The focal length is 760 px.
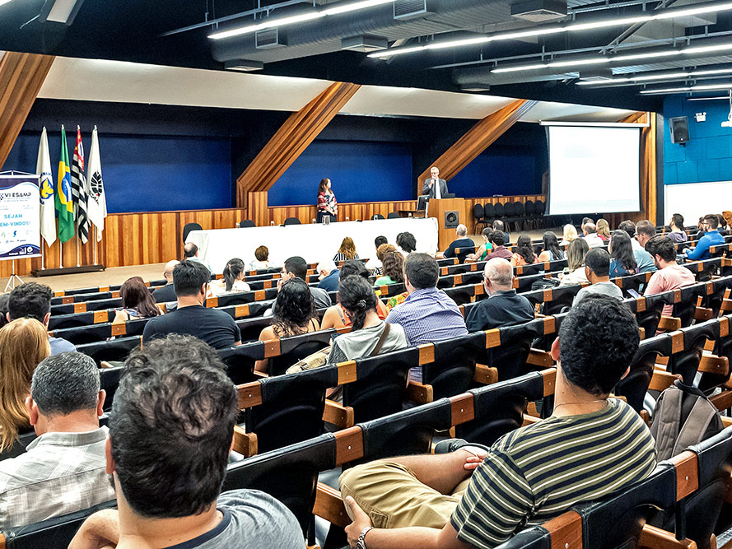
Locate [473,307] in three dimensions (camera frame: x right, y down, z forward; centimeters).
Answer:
(65, 20, 457)

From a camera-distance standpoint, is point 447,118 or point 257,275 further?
point 447,118

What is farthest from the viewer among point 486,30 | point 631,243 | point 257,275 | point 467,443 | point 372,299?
point 486,30

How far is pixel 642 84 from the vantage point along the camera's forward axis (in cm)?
1756

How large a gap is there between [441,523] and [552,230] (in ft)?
62.6

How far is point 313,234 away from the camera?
12.8m

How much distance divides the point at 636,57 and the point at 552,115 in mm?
6806

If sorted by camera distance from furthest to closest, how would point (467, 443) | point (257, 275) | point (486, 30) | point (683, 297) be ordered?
point (486, 30) → point (257, 275) → point (683, 297) → point (467, 443)

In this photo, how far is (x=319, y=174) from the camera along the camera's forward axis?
17183mm

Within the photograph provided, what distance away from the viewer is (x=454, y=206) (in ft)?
53.2

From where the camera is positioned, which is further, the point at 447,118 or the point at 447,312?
the point at 447,118

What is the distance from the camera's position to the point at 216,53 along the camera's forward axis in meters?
11.2

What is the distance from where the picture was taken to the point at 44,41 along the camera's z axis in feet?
30.8

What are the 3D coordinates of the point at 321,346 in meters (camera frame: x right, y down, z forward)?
(-0.24, 0.39, 4.17)

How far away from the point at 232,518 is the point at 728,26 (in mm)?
13520

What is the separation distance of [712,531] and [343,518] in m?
1.03

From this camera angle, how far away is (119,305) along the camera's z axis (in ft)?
21.5

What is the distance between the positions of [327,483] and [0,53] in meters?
9.08

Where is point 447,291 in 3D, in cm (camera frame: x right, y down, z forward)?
(66, 14, 614)

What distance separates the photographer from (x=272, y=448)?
308cm

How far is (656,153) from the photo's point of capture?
19.9 metres

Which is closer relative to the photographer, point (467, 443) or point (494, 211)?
point (467, 443)

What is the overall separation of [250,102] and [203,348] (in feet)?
41.4
